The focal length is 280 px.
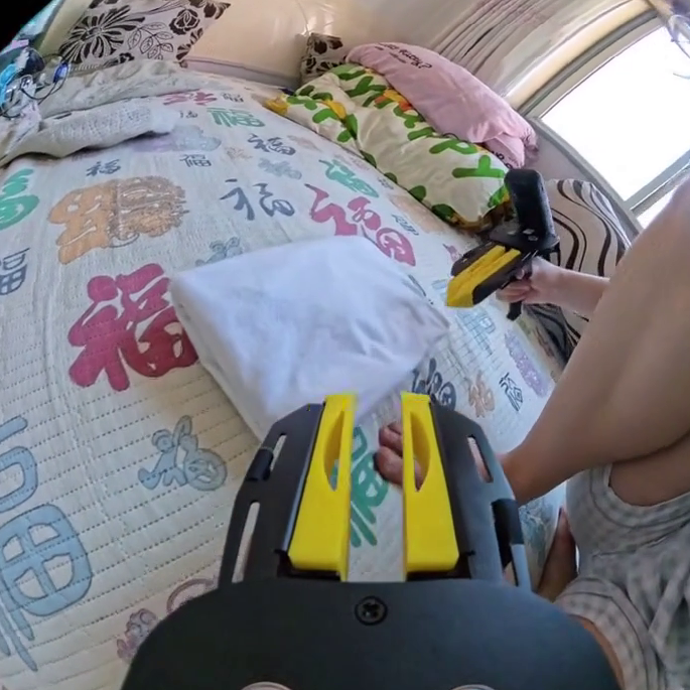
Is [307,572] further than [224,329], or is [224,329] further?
[224,329]

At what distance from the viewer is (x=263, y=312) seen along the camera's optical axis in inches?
8.04

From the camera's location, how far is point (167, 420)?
0.177m

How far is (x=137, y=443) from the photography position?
6.21 inches

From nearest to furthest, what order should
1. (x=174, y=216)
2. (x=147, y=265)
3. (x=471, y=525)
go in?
1. (x=471, y=525)
2. (x=147, y=265)
3. (x=174, y=216)

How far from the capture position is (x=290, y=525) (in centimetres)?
6.3

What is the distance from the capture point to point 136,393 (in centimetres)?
17.6

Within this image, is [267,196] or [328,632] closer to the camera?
[328,632]

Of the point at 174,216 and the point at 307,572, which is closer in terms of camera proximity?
the point at 307,572

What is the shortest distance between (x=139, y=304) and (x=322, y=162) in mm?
534

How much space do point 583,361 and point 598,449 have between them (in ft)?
0.315

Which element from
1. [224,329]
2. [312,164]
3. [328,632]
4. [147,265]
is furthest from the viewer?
[312,164]

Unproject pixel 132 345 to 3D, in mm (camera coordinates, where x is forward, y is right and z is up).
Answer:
(194, -171, 6)

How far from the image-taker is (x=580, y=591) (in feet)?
0.523

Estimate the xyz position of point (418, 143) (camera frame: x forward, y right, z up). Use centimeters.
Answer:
(74.8, 20.5, 63.7)

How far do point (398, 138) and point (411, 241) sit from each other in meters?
0.490

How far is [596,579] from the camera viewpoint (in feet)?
0.509

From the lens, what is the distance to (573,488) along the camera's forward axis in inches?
10.07

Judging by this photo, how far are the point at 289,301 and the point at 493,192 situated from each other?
2.583ft

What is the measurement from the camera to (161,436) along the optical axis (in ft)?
0.553

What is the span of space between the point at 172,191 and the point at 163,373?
27.0 cm

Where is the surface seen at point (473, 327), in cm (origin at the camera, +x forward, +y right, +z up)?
(46.5, 22.5, 3.5)

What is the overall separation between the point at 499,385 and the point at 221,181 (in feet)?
1.774
